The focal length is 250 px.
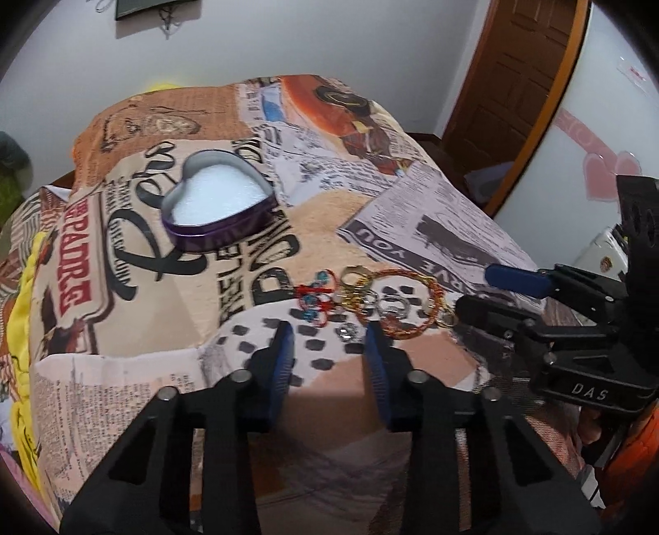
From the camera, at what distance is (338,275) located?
165 millimetres

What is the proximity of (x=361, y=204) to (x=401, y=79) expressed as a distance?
1728 mm

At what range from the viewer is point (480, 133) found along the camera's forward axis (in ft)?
4.934

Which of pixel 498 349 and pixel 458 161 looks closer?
pixel 498 349

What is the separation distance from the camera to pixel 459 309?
134 millimetres

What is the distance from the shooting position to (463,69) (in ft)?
4.417

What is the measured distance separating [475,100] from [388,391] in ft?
7.125

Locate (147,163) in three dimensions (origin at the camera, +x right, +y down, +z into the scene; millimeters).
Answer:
(-250, -140, 258)

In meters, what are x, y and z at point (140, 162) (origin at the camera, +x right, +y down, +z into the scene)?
(-0.271, -0.147, 0.264)

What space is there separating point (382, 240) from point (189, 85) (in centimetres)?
129.9

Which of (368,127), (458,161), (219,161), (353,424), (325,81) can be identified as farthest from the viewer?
(458,161)

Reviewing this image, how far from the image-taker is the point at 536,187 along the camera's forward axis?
83.3cm

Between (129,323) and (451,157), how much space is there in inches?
88.48

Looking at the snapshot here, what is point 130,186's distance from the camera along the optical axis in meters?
0.200

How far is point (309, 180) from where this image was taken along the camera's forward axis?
0.863 feet

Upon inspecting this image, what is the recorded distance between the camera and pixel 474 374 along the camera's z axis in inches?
4.62

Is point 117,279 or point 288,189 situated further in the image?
point 288,189

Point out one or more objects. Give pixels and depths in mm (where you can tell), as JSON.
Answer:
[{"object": "wooden door", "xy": [515, 74]}, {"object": "yellow cloth", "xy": [25, 288]}, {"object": "open purple heart-shaped tin", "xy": [218, 206], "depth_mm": 196}]
